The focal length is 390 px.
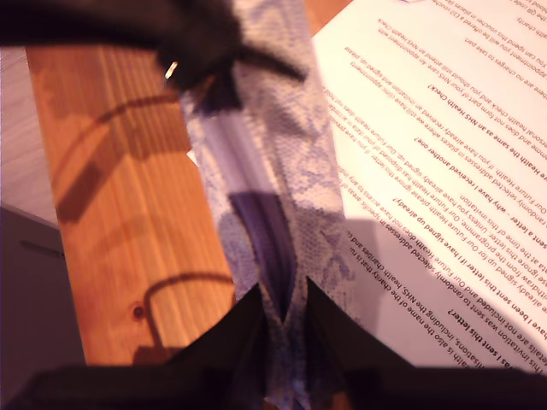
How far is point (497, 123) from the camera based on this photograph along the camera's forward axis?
0.618ft

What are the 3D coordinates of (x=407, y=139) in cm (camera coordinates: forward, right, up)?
(19.4, 6.4, 3.4)

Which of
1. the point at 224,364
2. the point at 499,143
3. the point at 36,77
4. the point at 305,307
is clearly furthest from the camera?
the point at 36,77

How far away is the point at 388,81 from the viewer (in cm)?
20.4

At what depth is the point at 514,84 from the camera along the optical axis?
0.630 feet

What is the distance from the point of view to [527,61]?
0.194 m

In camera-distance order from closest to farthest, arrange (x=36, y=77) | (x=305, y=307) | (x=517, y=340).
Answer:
(x=305, y=307) → (x=517, y=340) → (x=36, y=77)

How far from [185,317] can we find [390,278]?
10.1 centimetres

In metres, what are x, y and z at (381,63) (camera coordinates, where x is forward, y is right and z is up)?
(0.207, 0.055, 0.077)

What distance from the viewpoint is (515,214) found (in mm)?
177

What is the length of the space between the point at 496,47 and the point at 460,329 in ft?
0.466

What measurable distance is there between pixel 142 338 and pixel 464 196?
171 mm

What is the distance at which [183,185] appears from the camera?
8.28 inches

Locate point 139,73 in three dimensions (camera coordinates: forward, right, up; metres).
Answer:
(0.235, -0.084, 0.081)

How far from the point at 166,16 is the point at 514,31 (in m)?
0.194

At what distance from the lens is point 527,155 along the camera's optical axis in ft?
0.597

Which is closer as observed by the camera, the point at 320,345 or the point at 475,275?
the point at 320,345

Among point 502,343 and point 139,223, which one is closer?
point 502,343

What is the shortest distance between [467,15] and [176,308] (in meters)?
0.215

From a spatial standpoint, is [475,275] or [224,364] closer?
[224,364]

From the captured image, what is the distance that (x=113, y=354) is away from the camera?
194 mm

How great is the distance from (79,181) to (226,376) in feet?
0.626

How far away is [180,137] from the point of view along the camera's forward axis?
8.60 inches
